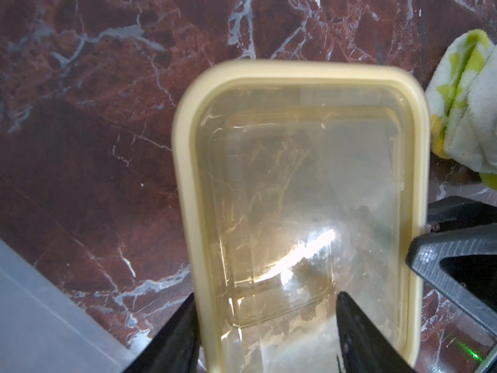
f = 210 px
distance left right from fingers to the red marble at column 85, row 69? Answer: left 99 millimeters
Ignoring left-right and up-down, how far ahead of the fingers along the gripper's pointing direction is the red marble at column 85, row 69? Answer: 62 millimeters
